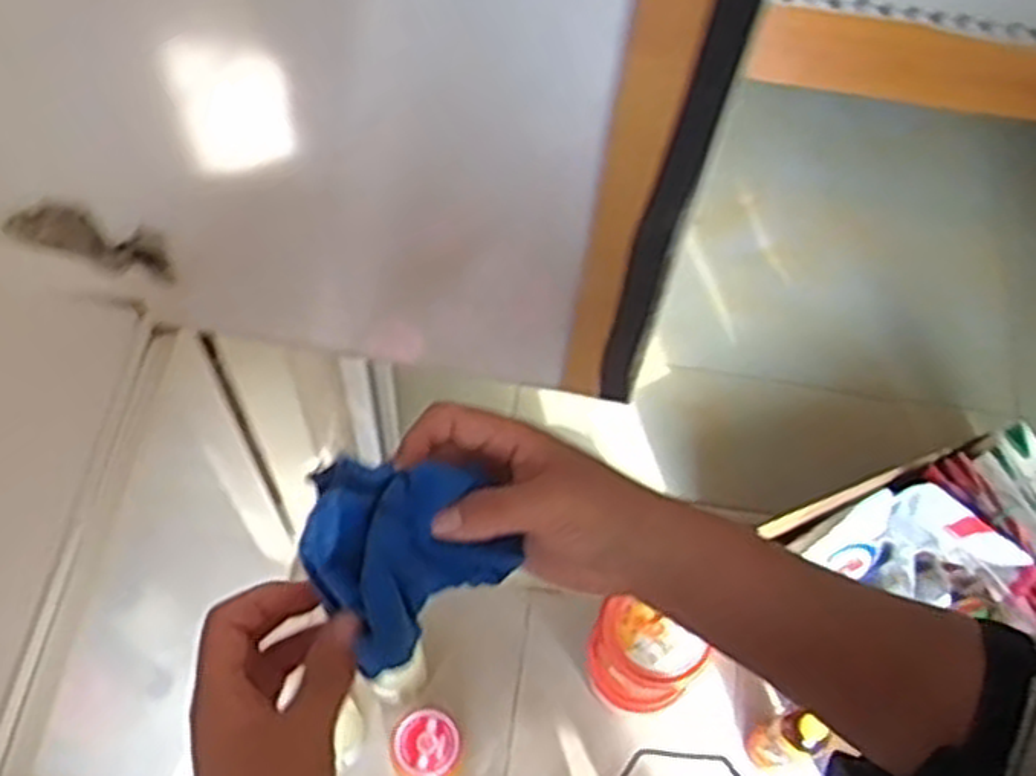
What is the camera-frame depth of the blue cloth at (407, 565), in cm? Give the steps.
Edges: (312, 474), (413, 654)
True size across the view ≈ 8.3 cm
Apparent size = √((413 − 312)² + (654 − 474)²) = 206 px
Focal length ≈ 1030 px
Distance = focal length × true size ÷ apparent size = 1030 × 8.3 ÷ 206 = 41.5 cm
